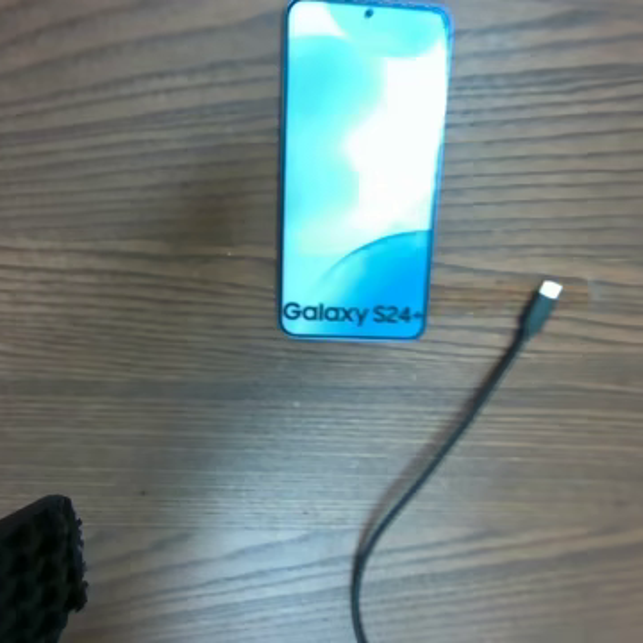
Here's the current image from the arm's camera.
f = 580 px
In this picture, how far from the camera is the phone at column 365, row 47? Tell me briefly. About 263 millimeters from the camera.
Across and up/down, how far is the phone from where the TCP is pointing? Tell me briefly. Go 2 millimeters right and 69 millimeters up.
